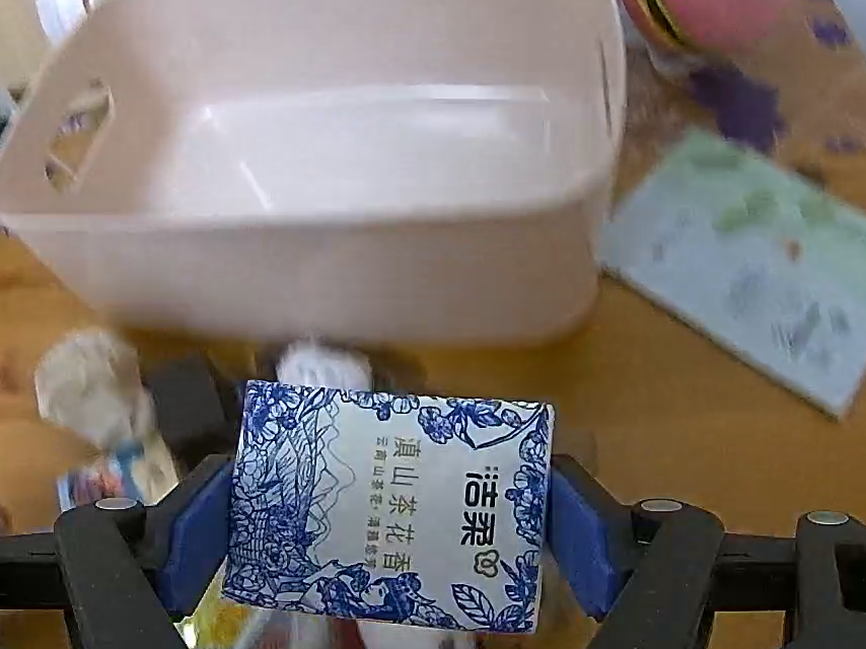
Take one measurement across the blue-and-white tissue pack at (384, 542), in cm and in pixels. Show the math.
Actual size ≈ 3.8 cm
Edges: (378, 625), (396, 393)
Size in pixels = √((396 − 378)² + (625 − 393)²) = 233 px
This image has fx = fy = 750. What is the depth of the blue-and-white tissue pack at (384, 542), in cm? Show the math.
Depth = focal length × actual size / size in pixels = 750 × 3.8 / 233 = 12.2 cm
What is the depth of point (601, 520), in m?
0.096
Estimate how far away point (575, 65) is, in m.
0.403
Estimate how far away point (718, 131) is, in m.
0.408
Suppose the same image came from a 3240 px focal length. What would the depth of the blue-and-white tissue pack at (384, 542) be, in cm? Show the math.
Depth = focal length × actual size / size in pixels = 3240 × 3.8 / 233 = 52.8 cm
